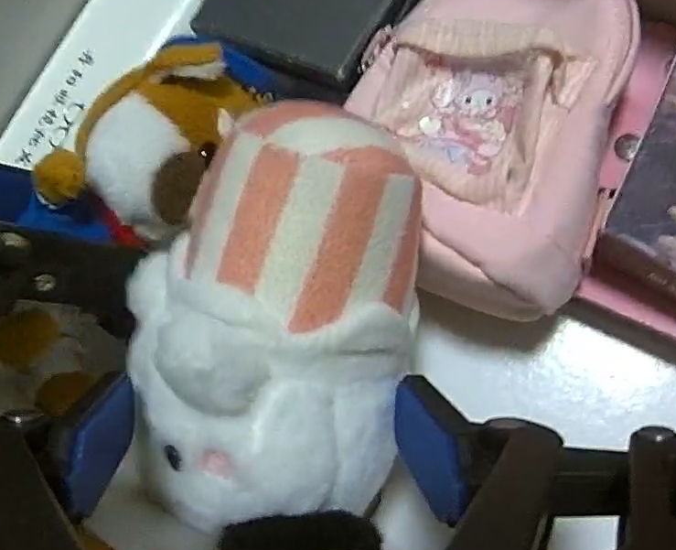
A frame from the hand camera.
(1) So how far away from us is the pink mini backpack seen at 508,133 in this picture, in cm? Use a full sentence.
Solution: The estimated depth of the pink mini backpack seen at 508,133 from the camera is 19 cm.
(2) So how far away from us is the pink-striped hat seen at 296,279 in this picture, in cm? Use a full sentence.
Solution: The estimated depth of the pink-striped hat seen at 296,279 from the camera is 14 cm.
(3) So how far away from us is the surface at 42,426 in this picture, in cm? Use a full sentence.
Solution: The estimated depth of the surface at 42,426 from the camera is 10 cm.
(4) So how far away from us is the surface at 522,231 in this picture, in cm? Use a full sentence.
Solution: The estimated depth of the surface at 522,231 from the camera is 18 cm.
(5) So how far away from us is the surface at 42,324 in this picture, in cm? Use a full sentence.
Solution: The estimated depth of the surface at 42,324 from the camera is 17 cm.
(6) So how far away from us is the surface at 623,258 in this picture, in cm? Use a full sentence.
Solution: The estimated depth of the surface at 623,258 from the camera is 18 cm.
